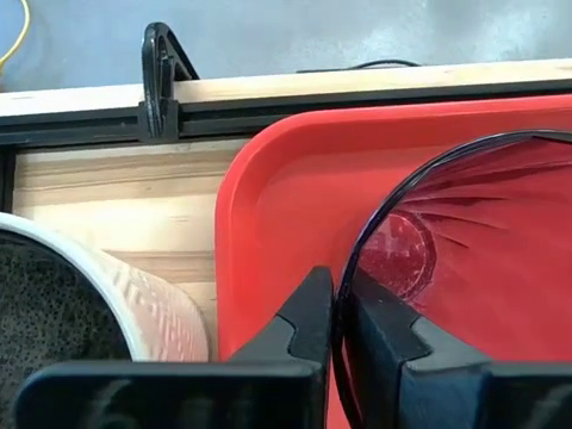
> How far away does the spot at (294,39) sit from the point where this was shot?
about 114.3 cm
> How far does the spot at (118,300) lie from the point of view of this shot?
about 11.1 cm
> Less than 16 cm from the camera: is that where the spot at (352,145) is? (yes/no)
no
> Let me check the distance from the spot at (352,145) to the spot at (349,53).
about 98.3 cm
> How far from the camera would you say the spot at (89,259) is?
about 11.5 cm
